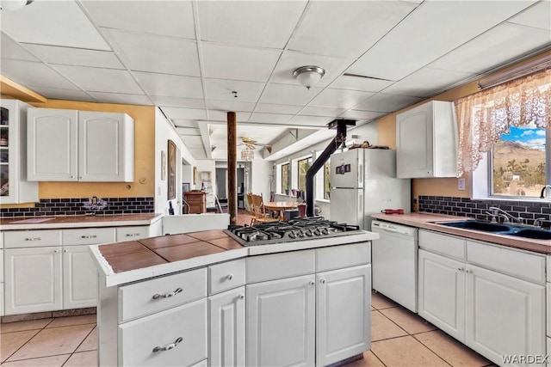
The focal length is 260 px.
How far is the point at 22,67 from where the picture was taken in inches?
88.0

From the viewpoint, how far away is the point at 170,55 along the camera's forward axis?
2039 mm

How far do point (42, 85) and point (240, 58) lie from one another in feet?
6.92

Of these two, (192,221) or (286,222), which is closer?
(286,222)

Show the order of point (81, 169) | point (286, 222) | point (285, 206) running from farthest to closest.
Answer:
point (285, 206)
point (81, 169)
point (286, 222)

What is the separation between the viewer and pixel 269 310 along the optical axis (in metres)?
1.54

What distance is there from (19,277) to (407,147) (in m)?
4.05

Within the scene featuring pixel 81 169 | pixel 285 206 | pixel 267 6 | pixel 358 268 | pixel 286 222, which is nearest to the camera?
pixel 267 6

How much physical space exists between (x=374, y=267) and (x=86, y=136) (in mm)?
3476

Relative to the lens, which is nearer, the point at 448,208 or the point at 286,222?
the point at 286,222

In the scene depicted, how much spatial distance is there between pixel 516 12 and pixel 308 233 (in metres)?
1.81

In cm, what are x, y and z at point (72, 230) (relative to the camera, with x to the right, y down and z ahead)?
(-190, 44, 249)

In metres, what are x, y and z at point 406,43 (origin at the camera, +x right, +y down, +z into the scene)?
(0.94, -1.00, 1.89)

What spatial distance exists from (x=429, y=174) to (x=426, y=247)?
796 mm

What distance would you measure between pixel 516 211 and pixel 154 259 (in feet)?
9.02

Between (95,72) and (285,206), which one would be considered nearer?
(95,72)

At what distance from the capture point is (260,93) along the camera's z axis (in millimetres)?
2877

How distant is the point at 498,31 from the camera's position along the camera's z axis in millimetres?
1736

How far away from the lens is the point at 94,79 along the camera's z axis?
2480 mm

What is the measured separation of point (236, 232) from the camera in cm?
186

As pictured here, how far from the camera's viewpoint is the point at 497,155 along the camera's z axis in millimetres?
2484

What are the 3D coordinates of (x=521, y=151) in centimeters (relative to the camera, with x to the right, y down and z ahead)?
(212, -27, 228)

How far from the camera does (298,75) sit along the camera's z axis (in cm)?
232
